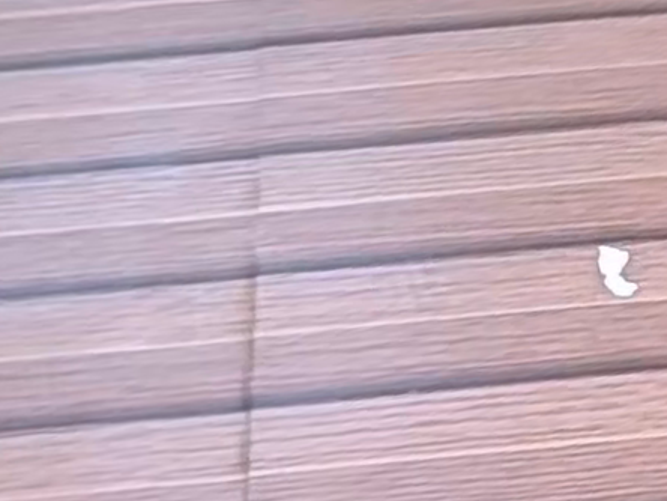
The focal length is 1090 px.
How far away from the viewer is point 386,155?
0.36 metres

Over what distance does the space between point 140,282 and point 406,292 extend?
8.1 cm

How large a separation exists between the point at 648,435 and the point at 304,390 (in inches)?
3.95

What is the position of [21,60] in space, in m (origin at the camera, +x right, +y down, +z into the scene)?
(-0.098, -0.061, 0.412)

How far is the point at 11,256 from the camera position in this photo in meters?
0.37

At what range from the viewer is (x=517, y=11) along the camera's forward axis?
1.231ft

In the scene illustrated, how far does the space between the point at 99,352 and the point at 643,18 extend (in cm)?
20.0

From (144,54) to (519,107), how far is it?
12.8 cm

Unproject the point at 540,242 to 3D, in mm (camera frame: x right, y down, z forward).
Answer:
(62, -3, 327)

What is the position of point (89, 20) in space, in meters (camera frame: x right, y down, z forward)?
(-0.077, -0.077, 0.416)

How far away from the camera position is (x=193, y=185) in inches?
14.55

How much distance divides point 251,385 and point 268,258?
1.65 inches

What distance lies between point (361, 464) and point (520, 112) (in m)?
0.12

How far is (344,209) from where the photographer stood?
35.1cm

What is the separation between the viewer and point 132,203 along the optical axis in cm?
37.1

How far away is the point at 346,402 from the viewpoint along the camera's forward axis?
0.32 metres

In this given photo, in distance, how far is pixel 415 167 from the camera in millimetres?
353

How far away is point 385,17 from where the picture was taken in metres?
0.39
